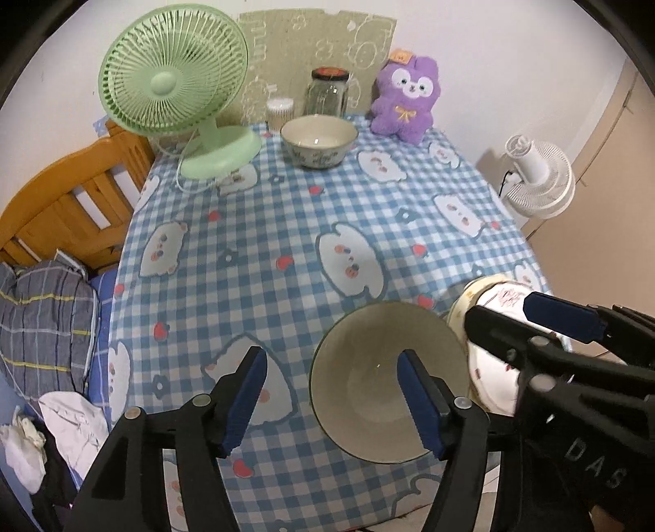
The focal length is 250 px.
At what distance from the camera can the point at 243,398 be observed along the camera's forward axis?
84mm

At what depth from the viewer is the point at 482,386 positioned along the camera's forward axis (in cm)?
20.9

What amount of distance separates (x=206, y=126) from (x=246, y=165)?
11.2cm

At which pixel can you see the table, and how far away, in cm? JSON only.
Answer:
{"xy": [286, 228], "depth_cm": 33.5}

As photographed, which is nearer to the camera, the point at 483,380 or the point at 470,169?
the point at 483,380

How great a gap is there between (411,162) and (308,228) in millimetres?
267

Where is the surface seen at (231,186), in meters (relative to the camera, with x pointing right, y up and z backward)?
(-0.163, 0.164, -0.370)

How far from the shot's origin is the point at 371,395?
0.191m

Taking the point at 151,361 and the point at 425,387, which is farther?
the point at 151,361

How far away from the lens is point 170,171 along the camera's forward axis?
1.269ft

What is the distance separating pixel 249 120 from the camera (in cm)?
45.9

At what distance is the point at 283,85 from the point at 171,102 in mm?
292

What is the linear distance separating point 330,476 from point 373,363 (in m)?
0.136

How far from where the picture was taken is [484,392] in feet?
0.678

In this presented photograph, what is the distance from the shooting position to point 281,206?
1.164 ft

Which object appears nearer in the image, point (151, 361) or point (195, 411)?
point (195, 411)

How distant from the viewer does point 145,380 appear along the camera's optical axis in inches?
8.89

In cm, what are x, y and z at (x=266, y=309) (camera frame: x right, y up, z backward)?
(-7.3, -2.7, -28.2)
